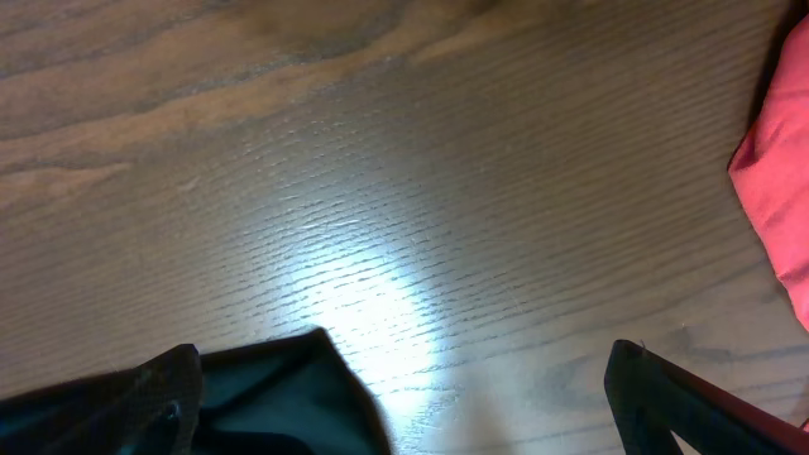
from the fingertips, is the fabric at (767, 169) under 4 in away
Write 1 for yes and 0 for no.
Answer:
0
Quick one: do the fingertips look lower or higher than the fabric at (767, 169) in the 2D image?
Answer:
lower
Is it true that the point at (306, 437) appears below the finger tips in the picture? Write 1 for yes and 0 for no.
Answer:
1
